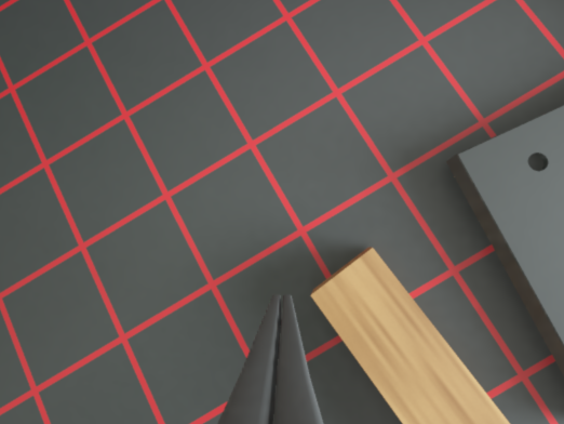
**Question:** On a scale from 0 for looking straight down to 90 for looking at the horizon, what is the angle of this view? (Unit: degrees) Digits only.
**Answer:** 9

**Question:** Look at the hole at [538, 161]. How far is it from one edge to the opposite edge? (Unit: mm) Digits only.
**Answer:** 8

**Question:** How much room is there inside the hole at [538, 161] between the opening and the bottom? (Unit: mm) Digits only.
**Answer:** 4

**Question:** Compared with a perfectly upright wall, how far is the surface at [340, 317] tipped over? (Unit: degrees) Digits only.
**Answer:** 90

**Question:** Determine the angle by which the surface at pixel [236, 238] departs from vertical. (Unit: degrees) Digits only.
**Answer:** 90

